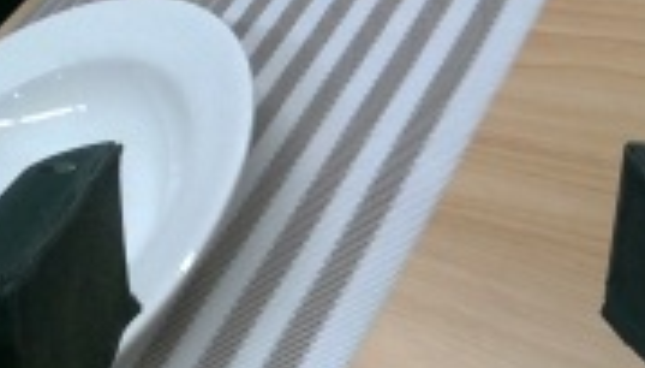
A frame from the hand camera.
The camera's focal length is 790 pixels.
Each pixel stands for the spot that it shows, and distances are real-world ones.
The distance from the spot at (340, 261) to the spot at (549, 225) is 6.6 cm.
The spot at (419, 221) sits 25.3 cm from the camera.
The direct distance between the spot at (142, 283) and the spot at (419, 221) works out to 8.9 cm.
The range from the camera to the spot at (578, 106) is 25.7 cm.
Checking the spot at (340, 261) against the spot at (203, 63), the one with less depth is the spot at (340, 261).
